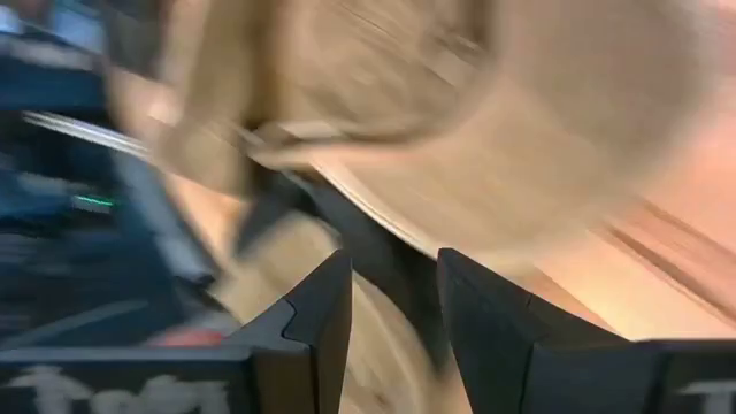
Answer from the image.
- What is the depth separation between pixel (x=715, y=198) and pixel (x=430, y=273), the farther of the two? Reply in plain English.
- Roughly 9.6cm farther from the camera.
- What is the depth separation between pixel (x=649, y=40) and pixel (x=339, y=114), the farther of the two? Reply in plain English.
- Roughly 12.4cm farther from the camera.
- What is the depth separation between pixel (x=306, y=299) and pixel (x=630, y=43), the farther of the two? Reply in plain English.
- Roughly 8.5cm farther from the camera.
